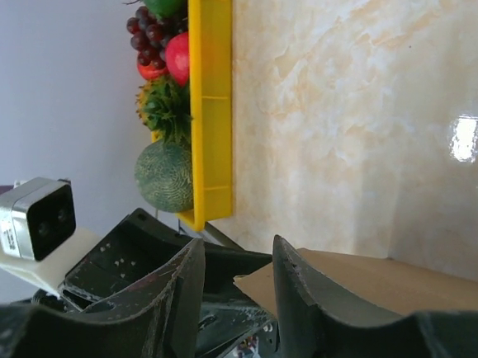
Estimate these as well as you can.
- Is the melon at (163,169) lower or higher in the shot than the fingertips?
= Higher
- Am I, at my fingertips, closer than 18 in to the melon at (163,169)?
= Yes
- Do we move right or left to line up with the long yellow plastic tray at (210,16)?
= left
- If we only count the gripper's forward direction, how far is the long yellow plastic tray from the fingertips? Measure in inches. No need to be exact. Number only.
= 14
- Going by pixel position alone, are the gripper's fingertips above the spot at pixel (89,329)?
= Yes
